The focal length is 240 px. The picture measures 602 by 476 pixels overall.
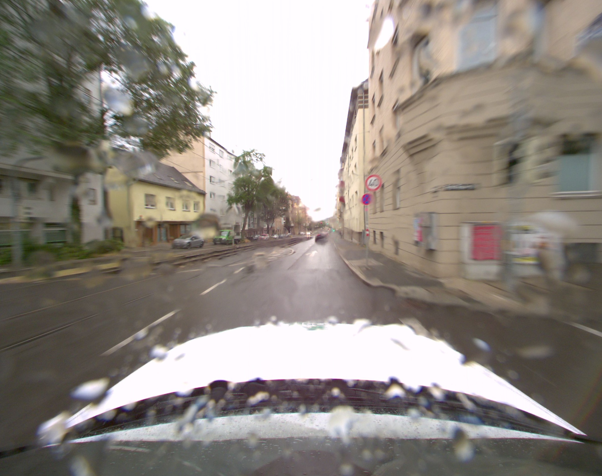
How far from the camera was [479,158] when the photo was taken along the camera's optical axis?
6.24 meters

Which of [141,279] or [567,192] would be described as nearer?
[567,192]

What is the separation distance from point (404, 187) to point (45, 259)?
19.6m

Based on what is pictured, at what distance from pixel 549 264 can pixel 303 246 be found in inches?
790

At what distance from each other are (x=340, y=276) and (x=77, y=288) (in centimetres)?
755

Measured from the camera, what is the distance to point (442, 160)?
6411mm

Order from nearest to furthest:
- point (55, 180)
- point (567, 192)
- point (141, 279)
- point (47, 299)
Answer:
1. point (47, 299)
2. point (567, 192)
3. point (141, 279)
4. point (55, 180)

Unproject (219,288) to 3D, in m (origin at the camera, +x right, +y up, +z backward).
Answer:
(-2.28, -1.40, -6.85)

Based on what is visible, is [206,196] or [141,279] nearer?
[141,279]

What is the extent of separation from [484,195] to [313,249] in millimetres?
15017

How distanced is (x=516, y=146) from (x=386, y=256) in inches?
309

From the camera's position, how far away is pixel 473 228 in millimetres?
6076

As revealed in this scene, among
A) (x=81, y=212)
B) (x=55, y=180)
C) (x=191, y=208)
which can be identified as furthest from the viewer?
(x=191, y=208)

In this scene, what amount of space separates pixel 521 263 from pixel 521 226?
36.2 inches

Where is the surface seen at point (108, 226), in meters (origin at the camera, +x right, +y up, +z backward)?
(-14.85, 0.88, -18.93)

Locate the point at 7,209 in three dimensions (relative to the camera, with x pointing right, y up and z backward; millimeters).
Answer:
(-17717, 1722, -14823)

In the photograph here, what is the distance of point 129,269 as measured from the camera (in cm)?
1133

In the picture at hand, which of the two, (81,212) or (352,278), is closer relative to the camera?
(352,278)

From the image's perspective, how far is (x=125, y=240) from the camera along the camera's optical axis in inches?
990

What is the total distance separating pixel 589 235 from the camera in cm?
613

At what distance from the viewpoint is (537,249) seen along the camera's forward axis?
592cm

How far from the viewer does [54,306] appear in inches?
208

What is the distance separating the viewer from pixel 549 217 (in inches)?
242
